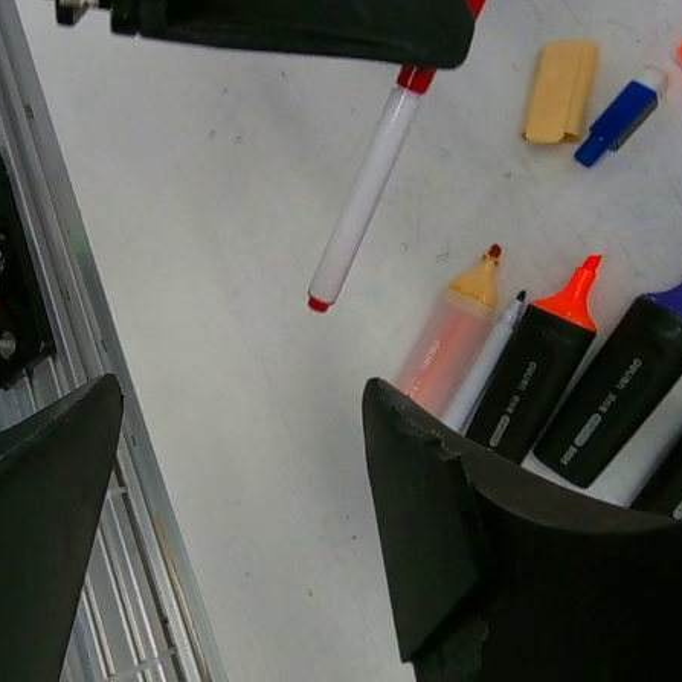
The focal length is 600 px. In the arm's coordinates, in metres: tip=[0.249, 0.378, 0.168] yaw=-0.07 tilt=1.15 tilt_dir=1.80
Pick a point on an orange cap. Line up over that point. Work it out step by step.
Orange cap: at (568, 304)
Where the gripper would land: (429, 408)
Offset right in the image ≈ 0.062 m
Offset up in the image ≈ 0.039 m
Image right, in the arm's axes = (cos(yaw), sin(yaw)) = (cos(-0.07), sin(-0.07)) = (0.998, -0.070)
Image up, in the arm's axes = (-sin(yaw), cos(yaw)) = (0.070, 0.998)
Move = offset right × image right + offset up × image up = 0.062 × (0.998, -0.070) + 0.039 × (0.070, 0.998) = (0.065, 0.035) m
Goal = tip + move = (0.249, 0.378) + (0.065, 0.035) = (0.314, 0.413) m
Length of the move = √(0.065² + 0.035²) = 0.074 m
Lined up to begin with (within 0.02 m)? 0.074 ≥ 0.02, so no
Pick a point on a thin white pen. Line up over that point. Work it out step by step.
Thin white pen: at (460, 411)
Where the gripper would land: (429, 408)
Offset right in the image ≈ 0.015 m
Offset up in the image ≈ -0.002 m
Image right, in the arm's axes = (cos(yaw), sin(yaw)) = (cos(-0.07), sin(-0.07)) = (0.998, -0.070)
Image up, in the arm's axes = (-sin(yaw), cos(yaw)) = (0.070, 0.998)
Move = offset right × image right + offset up × image up = 0.015 × (0.998, -0.070) + (-0.002) × (0.070, 0.998) = (0.015, -0.003) m
Goal = tip + move = (0.249, 0.378) + (0.015, -0.003) = (0.264, 0.375) m
Length of the move = √(0.015² + (-0.003)²) = 0.015 m
Lined up to begin with (within 0.02 m)? 0.015 < 0.02, so yes
